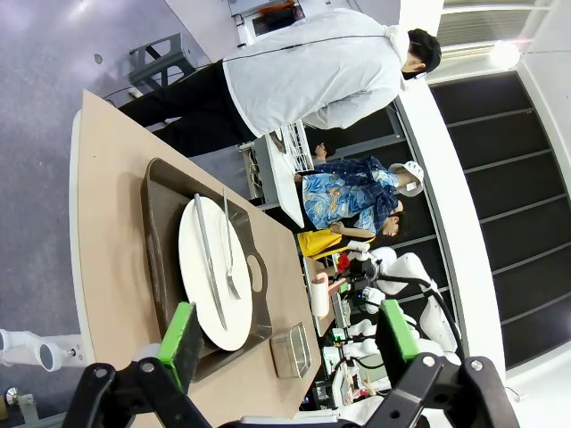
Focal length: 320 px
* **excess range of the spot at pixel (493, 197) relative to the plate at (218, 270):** 3.46 m
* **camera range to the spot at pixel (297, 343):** 0.81 m
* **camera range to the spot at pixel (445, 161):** 4.26 m
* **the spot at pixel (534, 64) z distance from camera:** 3.62 m
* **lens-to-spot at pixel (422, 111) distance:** 4.45 m
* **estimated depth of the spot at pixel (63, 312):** 1.02 m
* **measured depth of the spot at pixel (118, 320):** 0.29 m
